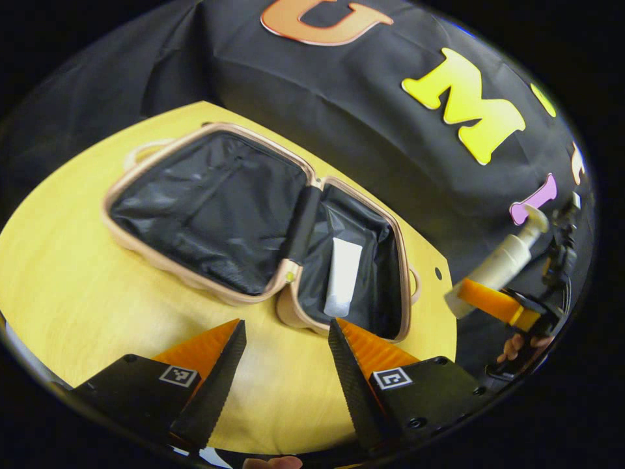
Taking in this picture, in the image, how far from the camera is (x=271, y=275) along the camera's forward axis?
0.717 ft

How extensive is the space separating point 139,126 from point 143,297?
39.4cm

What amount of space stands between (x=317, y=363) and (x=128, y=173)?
35.7 centimetres

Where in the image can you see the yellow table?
(74, 286)

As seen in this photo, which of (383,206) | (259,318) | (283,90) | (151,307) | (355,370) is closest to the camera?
(355,370)

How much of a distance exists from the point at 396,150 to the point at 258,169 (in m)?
0.370

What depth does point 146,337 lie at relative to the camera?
13.5 cm

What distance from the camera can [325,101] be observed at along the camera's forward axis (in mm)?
402

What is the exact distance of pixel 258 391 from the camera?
0.169m

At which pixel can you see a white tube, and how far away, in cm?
[342, 277], 32.1 cm

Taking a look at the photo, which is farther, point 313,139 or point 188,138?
point 313,139

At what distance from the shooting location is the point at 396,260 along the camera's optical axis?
1.226 feet

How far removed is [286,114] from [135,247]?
1.602ft

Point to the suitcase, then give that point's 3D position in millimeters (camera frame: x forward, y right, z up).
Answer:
[217,208], at (230, -115, 36)

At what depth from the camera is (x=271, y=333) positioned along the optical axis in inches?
8.88

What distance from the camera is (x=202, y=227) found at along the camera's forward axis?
205 millimetres

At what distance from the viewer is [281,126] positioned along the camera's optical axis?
1.569 ft

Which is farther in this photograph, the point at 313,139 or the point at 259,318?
the point at 313,139

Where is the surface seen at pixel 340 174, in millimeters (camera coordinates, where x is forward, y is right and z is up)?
(565, 83, 193)

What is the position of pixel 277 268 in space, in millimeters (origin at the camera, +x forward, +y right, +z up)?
(226, -39, -43)
